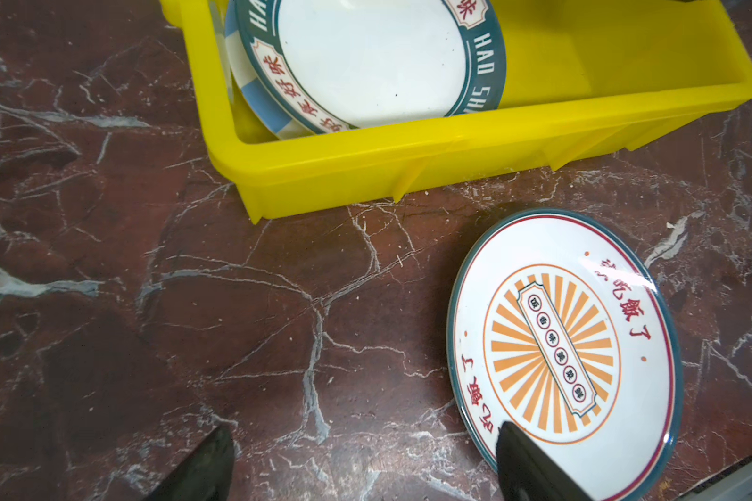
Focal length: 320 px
Input: If the gripper is at the image centre, which way, right or left, must it move in the image to get away from the yellow bin at [621, 64]? Answer in JSON.
Output: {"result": "left"}
Input: With columns numbered from the right edge, is the column shift that would bring the lettered plate at [565, 350] to the centre positive or negative? Answer in JSON.
Output: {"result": "positive"}
